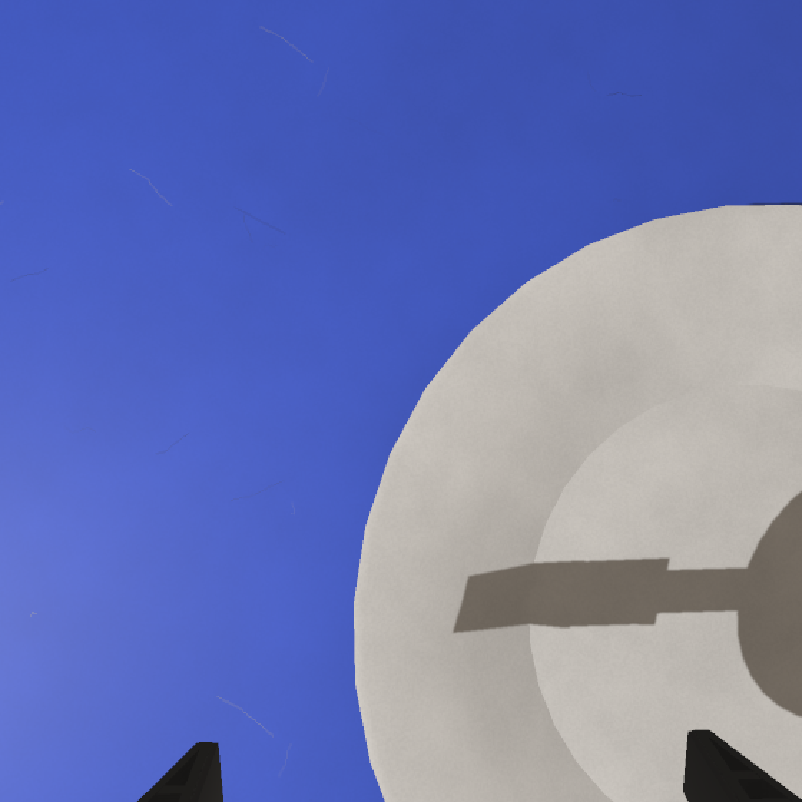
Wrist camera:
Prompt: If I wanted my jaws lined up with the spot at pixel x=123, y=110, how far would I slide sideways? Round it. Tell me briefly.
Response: Close to 10 centimeters left.

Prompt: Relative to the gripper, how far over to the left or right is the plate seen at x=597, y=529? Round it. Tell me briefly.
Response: Should be 5 centimeters right.

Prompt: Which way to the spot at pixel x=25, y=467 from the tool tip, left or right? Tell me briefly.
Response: My answer: left.

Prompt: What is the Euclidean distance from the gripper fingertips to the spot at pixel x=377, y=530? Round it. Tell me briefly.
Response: The gap is 7 centimeters.

